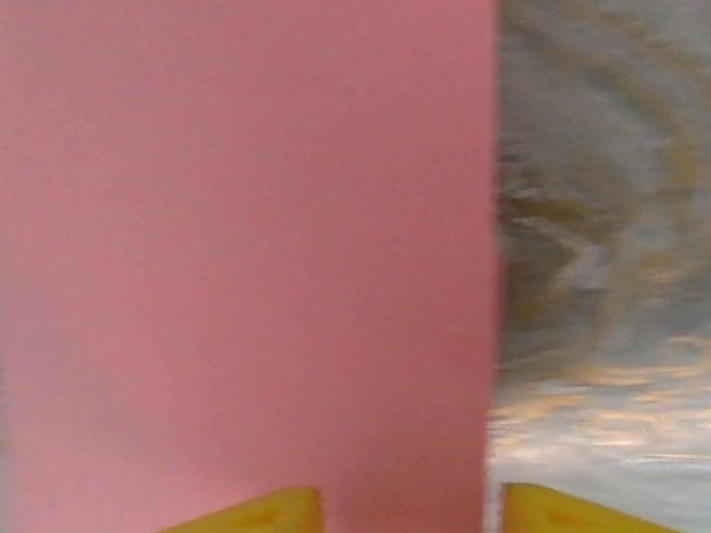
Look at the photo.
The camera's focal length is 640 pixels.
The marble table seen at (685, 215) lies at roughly 103 mm from the camera.
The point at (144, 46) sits 109 mm from the camera.
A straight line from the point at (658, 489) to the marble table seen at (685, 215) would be 52 mm long.
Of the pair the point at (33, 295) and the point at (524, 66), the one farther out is the point at (33, 295).
